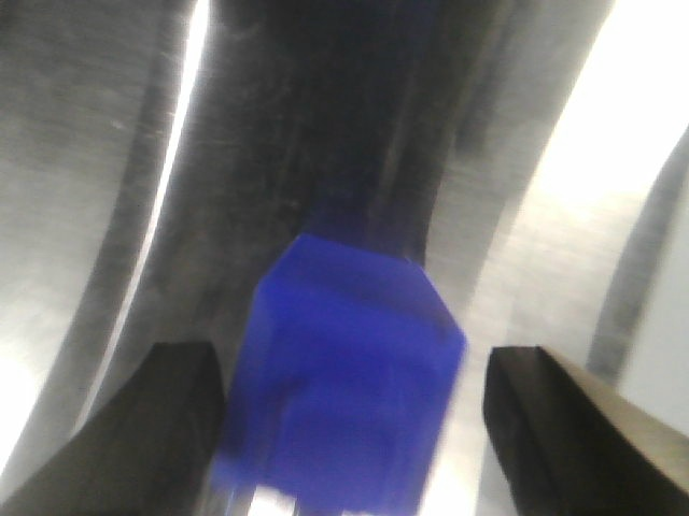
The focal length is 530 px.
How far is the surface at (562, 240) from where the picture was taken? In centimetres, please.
17.9
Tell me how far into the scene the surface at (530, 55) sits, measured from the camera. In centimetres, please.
17.3
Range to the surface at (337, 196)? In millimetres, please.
175
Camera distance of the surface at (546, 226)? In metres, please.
0.178
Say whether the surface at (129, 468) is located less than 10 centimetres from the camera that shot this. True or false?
True
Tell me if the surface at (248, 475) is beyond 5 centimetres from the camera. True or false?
True
